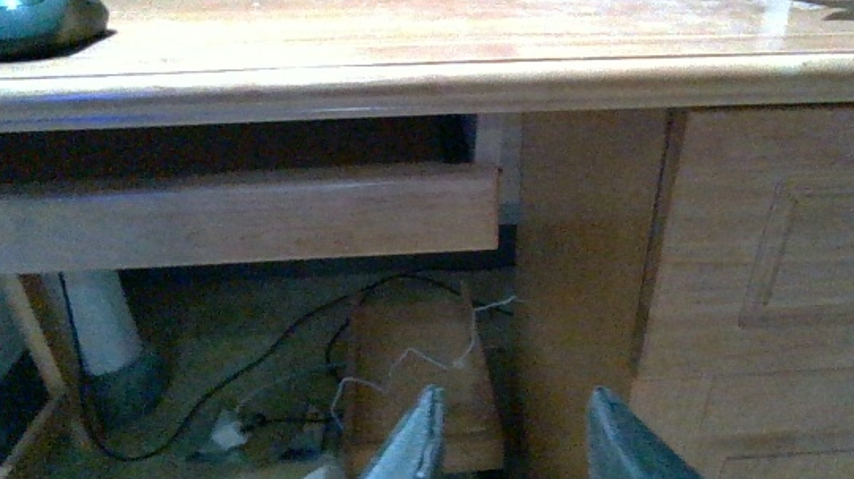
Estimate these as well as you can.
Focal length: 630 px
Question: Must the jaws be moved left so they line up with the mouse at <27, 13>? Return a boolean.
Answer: True

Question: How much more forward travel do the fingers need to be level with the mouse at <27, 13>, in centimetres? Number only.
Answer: 28.6

